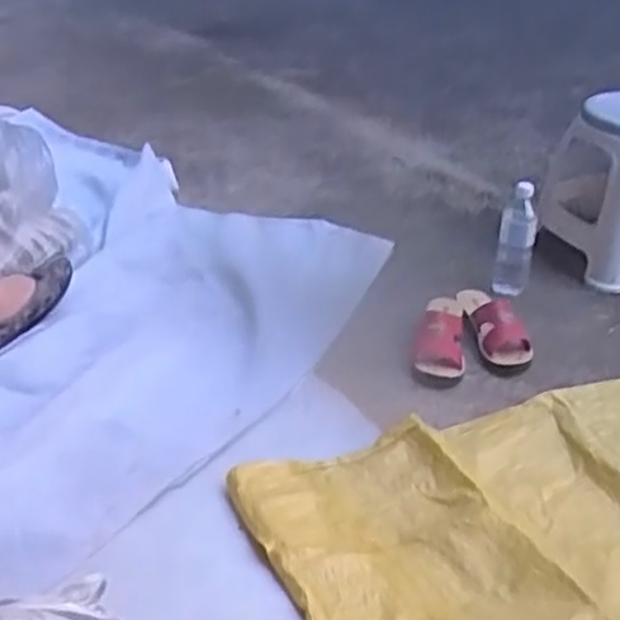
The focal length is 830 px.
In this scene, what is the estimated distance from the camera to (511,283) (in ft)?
5.203

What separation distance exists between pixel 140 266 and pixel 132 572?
0.704m

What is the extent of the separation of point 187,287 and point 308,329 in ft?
0.891

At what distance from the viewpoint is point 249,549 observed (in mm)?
1038

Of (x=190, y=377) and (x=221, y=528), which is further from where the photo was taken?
(x=190, y=377)

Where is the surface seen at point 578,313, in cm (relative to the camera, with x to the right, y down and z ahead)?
(51.4, 0.7, 158.6)

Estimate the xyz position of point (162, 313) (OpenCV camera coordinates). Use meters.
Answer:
(-0.256, 0.007, 1.460)

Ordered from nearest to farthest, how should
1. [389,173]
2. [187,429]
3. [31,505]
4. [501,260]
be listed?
[31,505]
[187,429]
[501,260]
[389,173]

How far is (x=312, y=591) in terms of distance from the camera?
3.174ft

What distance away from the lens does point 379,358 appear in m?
1.320

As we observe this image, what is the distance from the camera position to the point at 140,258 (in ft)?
5.214

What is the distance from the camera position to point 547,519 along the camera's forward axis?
3.584ft

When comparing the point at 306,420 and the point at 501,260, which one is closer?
the point at 306,420

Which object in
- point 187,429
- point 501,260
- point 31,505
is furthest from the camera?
point 501,260

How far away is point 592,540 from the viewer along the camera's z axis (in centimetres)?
105.2

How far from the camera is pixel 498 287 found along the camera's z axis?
5.249 feet

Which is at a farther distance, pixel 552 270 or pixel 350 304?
pixel 552 270

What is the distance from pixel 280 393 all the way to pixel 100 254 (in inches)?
20.53

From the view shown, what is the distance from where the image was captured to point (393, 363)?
1.314 m

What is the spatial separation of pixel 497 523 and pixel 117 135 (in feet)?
6.608

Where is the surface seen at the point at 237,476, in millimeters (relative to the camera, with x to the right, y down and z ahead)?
(-97, 224, 1120)

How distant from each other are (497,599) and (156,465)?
1.592 ft

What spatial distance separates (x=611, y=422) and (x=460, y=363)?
249 mm
